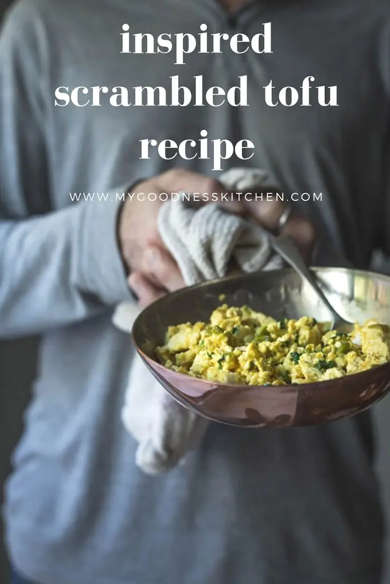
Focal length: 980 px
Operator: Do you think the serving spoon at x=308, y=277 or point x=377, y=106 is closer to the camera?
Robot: The serving spoon at x=308, y=277.
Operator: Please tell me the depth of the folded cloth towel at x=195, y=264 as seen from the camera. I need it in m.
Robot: Around 1.014 metres.
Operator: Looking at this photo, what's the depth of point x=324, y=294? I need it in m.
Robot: Around 1.004 metres.
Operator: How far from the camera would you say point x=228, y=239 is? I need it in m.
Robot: Around 0.998 metres.
